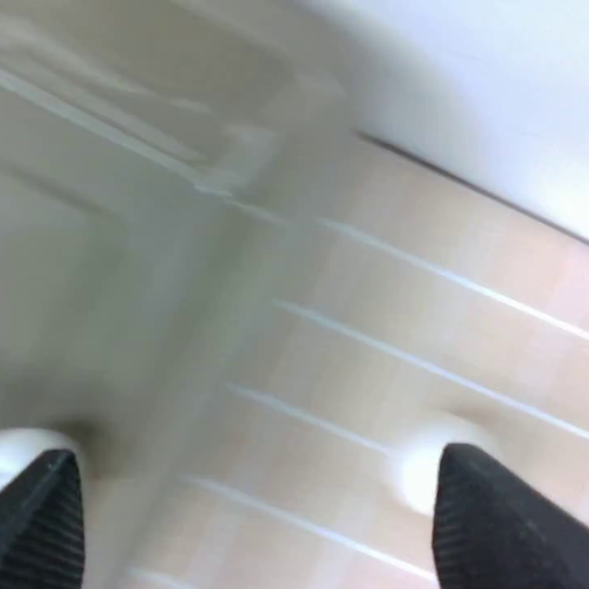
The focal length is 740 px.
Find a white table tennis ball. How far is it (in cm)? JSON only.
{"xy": [413, 459], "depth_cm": 30.3}
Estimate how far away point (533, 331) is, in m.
0.315
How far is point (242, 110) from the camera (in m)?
0.305
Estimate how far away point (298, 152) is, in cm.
31.0
